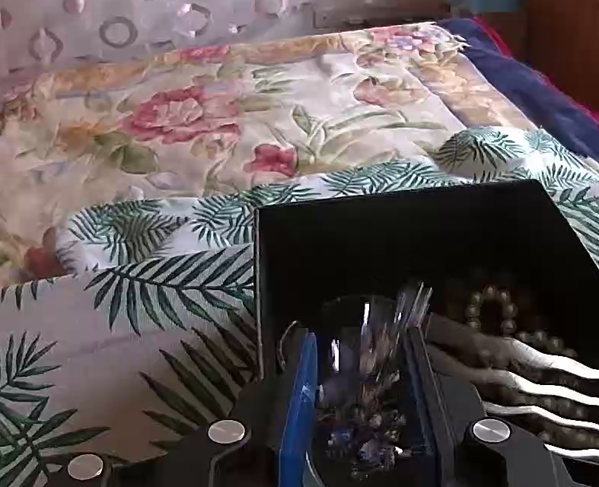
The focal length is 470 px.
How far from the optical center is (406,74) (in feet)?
3.439

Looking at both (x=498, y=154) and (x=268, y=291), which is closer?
(x=268, y=291)

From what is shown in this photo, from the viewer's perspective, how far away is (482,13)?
151.0 centimetres

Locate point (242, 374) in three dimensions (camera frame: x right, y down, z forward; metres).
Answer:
(-0.026, 0.058, 0.200)

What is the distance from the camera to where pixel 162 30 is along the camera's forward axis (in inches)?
68.72

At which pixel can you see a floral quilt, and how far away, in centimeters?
[224, 119], 93.2 centimeters

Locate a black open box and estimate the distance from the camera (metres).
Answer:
(581, 256), 0.160 metres

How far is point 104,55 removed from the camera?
5.720ft

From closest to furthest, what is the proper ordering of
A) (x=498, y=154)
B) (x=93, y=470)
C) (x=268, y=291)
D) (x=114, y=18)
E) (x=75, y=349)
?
1. (x=93, y=470)
2. (x=268, y=291)
3. (x=75, y=349)
4. (x=498, y=154)
5. (x=114, y=18)

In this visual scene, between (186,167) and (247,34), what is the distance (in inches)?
50.95

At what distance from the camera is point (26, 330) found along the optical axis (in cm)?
22.5

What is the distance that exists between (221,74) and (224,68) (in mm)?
41

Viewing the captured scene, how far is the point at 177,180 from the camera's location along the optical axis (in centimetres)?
77.4

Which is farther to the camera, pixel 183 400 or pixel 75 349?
pixel 75 349

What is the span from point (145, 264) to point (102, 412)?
0.091m

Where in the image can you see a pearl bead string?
[494,310]

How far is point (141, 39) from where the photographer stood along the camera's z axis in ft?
5.735

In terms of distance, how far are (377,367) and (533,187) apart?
0.117 meters

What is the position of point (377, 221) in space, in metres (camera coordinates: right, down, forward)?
(0.032, -0.009, 0.195)

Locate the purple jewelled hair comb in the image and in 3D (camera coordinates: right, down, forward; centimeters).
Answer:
(372, 409), at (1.9, 4.5, 12.0)

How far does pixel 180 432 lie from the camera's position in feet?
0.596
